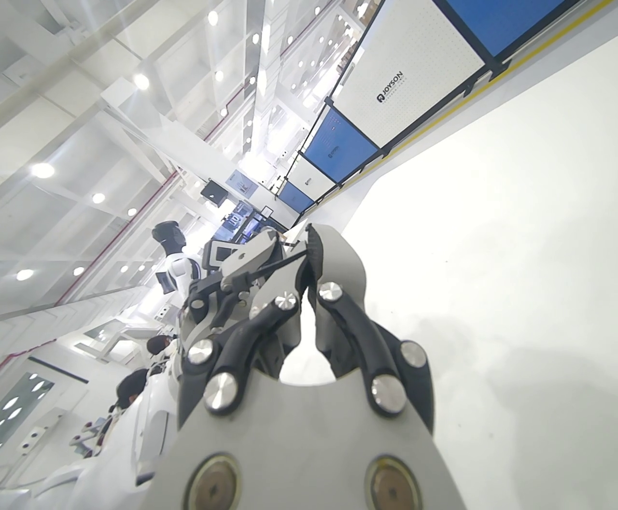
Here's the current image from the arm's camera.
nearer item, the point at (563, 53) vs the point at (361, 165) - the point at (563, 53)
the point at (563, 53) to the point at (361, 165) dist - 2.20 m
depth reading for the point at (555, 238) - 0.18 m
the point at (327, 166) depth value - 3.76 m
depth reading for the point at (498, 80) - 1.65 m
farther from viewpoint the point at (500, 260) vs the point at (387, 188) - the point at (387, 188)
